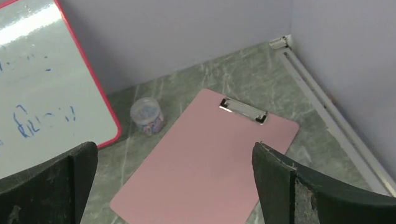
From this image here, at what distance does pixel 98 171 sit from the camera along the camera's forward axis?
52.2cm

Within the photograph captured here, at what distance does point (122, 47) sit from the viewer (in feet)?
1.873

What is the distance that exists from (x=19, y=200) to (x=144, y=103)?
461 mm

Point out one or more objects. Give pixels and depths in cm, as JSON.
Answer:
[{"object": "pink clipboard", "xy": [208, 173], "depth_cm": 47.5}]

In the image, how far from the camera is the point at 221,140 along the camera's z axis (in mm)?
510

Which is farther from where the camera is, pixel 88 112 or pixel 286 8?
pixel 286 8

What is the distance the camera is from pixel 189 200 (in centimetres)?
45.1

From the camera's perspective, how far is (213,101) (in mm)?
571

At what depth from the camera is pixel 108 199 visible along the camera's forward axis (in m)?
0.482

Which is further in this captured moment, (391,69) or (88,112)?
(88,112)

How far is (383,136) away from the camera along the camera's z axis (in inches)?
17.35

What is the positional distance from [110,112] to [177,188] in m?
0.189

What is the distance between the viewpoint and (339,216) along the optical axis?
0.067 metres

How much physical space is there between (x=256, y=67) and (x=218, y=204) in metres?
0.315

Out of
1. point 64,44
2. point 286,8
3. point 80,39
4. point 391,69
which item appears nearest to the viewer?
point 391,69

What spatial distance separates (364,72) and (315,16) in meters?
0.148

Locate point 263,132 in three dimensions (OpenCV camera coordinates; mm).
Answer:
(121, 37, 503)

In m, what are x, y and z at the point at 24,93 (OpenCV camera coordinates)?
(-0.319, -0.034, 0.478)
